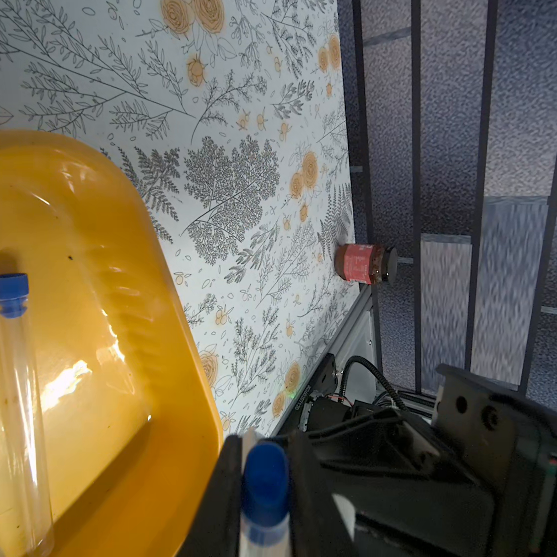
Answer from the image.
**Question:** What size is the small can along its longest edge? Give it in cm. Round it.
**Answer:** 9 centimetres

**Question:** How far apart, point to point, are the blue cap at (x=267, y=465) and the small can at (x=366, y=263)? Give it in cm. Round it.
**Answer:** 44 centimetres

